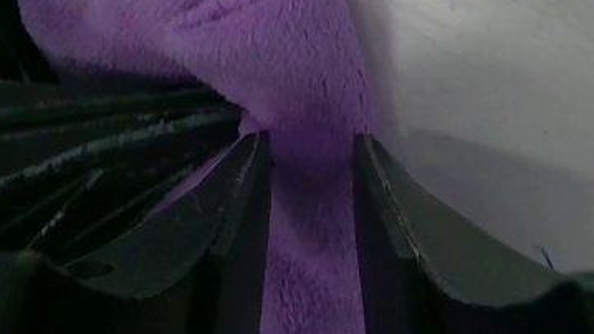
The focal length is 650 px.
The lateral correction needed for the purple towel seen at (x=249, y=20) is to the left.
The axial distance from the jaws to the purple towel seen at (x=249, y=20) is 0.02 m.
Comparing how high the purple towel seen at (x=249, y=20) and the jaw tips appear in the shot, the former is higher.
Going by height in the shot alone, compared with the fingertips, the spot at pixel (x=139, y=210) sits lower.
